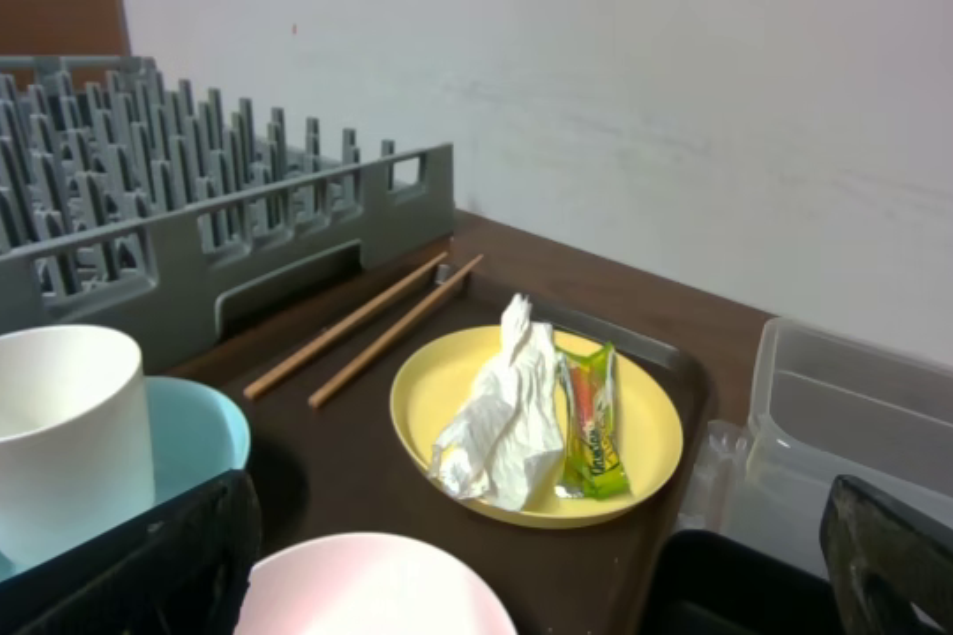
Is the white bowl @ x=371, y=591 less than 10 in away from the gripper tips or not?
yes
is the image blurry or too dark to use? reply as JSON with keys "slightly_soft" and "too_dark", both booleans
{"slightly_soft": true, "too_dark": false}
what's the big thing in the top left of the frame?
grey plastic dish rack with pegs
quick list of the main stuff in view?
peg rack, tray, chopsticks, cup, dishes, crumpled tissue, snack wrapper, clear plastic container, gripper
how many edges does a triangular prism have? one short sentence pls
A triangular prism has nine edges.
